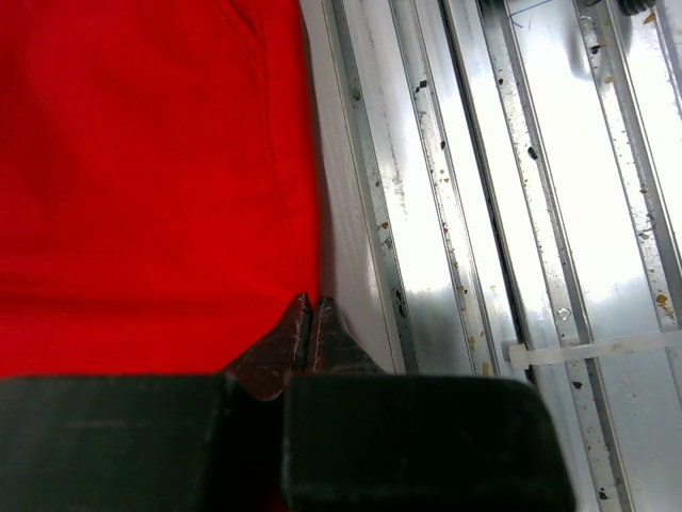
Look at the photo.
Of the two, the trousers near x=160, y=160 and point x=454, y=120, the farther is the trousers near x=160, y=160.
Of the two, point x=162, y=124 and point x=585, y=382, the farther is point x=162, y=124.
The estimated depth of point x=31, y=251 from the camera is 195 millimeters.
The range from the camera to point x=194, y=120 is 182 millimeters.
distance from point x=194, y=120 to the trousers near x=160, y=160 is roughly 23 millimeters
